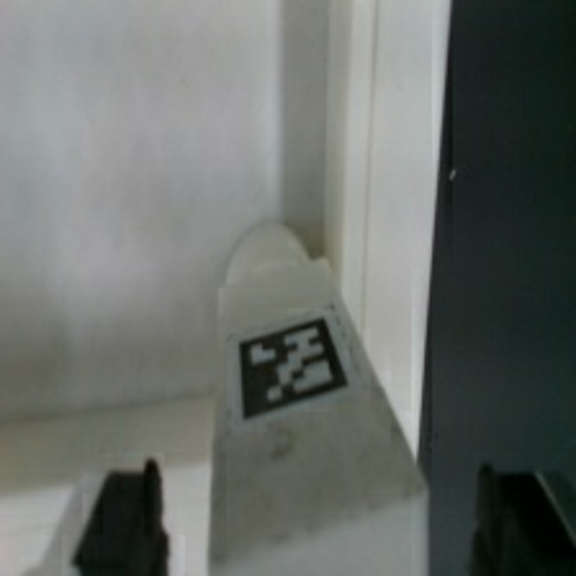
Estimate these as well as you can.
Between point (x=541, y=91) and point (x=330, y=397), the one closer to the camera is point (x=330, y=397).
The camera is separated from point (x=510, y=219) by 160 millimetres.
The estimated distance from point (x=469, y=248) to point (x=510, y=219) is 18 millimetres.
